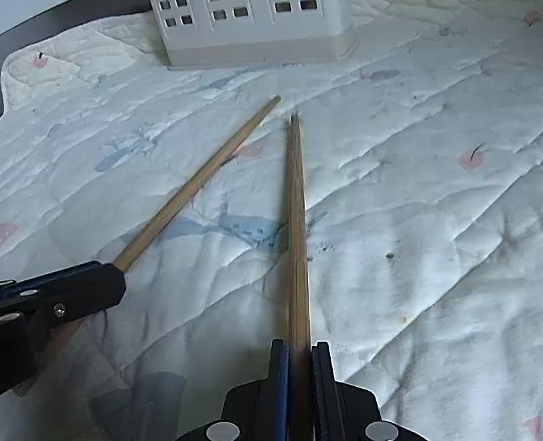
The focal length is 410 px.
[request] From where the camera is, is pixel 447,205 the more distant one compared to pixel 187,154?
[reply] nope
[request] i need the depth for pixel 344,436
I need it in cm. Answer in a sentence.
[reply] The camera sees pixel 344,436 at a depth of 7.4 centimeters.
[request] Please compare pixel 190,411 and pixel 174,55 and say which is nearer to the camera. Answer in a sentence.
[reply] Comparing how far pixel 190,411 and pixel 174,55 are from the camera, the nearer is pixel 190,411.
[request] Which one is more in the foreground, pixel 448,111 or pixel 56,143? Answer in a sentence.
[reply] Between pixel 448,111 and pixel 56,143, the one closer to the camera is pixel 448,111.
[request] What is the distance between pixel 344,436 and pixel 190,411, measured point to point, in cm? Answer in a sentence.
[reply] distance from pixel 344,436 to pixel 190,411 is roughly 6.7 centimeters
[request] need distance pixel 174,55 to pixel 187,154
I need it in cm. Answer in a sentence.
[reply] As the crow flies, pixel 174,55 to pixel 187,154 is 20.1 centimeters.
